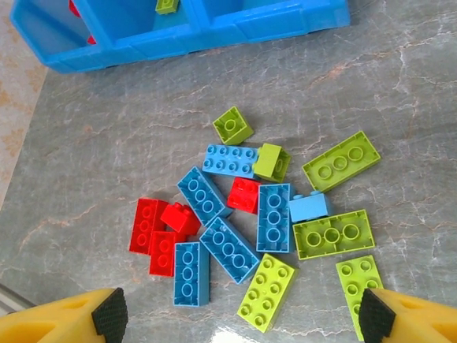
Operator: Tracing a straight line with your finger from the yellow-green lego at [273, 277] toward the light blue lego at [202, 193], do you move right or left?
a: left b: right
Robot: a
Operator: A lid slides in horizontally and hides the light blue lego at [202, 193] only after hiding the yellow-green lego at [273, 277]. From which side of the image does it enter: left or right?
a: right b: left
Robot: a
